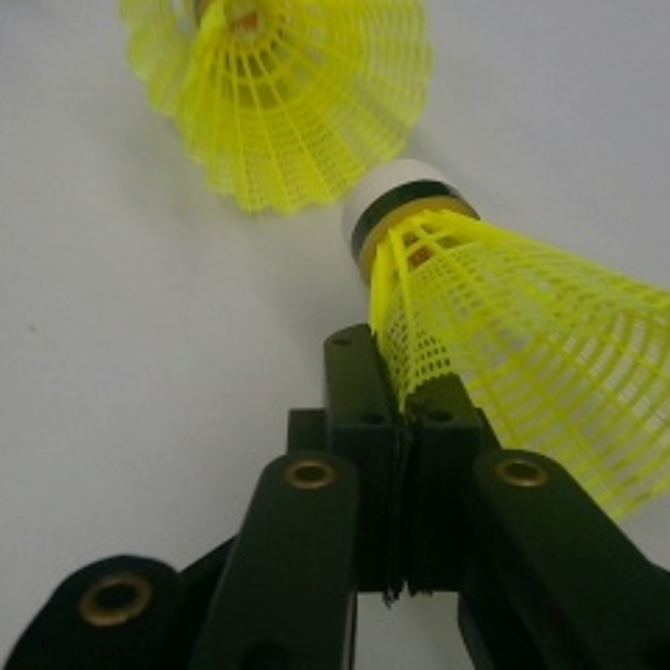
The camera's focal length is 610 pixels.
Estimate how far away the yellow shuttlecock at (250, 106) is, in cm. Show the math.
Actual span ~ 7.1 cm
Edge pixels: (154, 106), (422, 106)
Span in the image = 422 - 154 = 268 px
Distance = focal length * actual span / span in the image = 610 * 7.1 / 268 = 16.2 cm
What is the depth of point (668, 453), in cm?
11.3
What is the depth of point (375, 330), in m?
0.107
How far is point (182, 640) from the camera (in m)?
0.055
